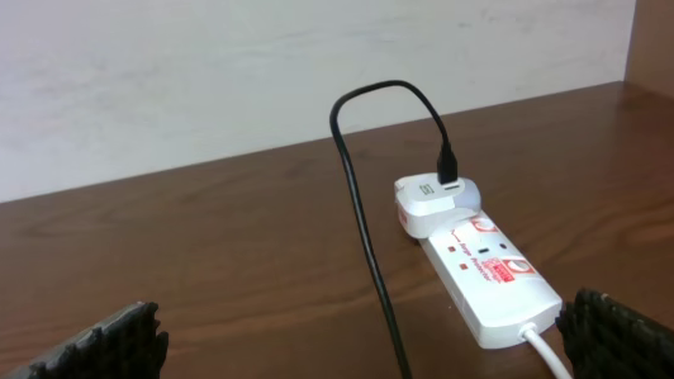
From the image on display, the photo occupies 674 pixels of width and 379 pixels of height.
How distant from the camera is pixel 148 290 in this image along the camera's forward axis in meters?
0.39

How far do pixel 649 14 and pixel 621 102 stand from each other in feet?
0.45

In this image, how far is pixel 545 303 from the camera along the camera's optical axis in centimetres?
27.5

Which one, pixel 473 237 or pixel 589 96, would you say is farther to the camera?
pixel 589 96

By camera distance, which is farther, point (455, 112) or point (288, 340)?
point (455, 112)

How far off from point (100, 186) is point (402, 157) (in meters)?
0.43

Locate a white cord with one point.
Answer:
(556,365)

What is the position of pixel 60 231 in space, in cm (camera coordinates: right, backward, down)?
(-33.7, -50.8, 5.1)

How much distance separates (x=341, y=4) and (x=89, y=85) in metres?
0.35

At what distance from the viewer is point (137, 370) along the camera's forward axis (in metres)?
0.09

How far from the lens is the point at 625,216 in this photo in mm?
374

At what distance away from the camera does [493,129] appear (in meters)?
0.57

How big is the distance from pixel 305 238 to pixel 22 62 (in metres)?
0.43

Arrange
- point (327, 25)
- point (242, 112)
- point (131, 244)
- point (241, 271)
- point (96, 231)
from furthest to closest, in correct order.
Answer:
point (242, 112) > point (327, 25) > point (96, 231) > point (131, 244) > point (241, 271)

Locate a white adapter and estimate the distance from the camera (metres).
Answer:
(430, 200), 0.339 metres

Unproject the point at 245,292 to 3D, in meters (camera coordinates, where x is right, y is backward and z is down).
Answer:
(-0.080, -0.365, 0.090)

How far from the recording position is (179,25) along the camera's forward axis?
20.78 inches

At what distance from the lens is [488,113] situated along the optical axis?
62.5 cm

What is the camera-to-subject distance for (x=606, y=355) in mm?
69
